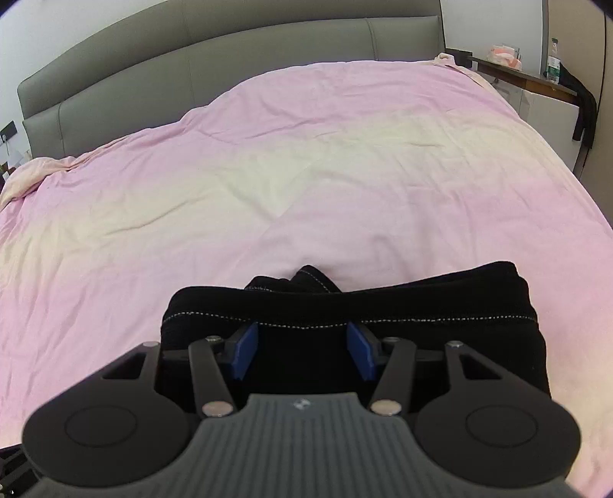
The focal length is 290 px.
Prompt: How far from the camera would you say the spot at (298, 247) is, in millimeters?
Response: 316 mm.

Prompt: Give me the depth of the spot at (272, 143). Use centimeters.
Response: Its depth is about 53.9 cm.

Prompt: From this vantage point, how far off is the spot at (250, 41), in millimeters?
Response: Depth: 809 mm.

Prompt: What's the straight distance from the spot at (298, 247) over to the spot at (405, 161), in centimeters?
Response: Around 24.8 cm.

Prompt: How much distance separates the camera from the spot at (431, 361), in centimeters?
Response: Maybe 8.3 cm.

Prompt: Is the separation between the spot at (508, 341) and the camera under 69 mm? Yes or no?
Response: No

